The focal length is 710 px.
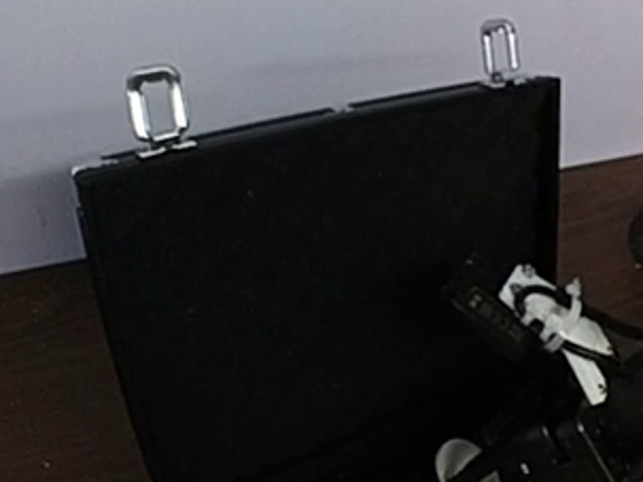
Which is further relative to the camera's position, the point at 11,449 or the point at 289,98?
the point at 289,98

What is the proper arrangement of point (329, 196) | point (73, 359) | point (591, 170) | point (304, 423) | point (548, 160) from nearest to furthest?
point (329, 196) → point (304, 423) → point (548, 160) → point (73, 359) → point (591, 170)

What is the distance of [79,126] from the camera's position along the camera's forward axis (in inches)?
20.68

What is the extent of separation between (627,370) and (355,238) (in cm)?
16.3

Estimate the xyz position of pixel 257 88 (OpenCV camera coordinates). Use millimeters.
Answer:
(-53, -121, 565)

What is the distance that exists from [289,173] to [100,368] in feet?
0.794

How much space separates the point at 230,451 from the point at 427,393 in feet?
0.463

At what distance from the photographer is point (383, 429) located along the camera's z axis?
440mm

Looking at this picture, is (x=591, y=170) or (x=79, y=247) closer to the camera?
(x=79, y=247)

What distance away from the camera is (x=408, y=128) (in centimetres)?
39.2

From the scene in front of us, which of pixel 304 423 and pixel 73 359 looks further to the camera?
pixel 73 359

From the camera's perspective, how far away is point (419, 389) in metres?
0.459

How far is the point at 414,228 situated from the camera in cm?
41.8

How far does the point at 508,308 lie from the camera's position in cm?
33.5

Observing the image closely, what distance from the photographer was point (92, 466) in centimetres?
44.4

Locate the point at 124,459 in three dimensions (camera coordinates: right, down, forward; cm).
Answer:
(-13.4, 14.3, 45.2)

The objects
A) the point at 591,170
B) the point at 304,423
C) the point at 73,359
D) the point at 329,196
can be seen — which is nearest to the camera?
the point at 329,196

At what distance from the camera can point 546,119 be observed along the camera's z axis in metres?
0.442

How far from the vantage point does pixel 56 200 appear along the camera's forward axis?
556 millimetres

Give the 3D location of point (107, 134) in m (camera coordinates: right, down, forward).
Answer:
(-0.169, -0.079, 0.539)

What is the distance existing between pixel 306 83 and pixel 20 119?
0.762 feet

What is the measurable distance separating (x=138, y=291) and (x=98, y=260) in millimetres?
27

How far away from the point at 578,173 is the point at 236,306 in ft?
1.677
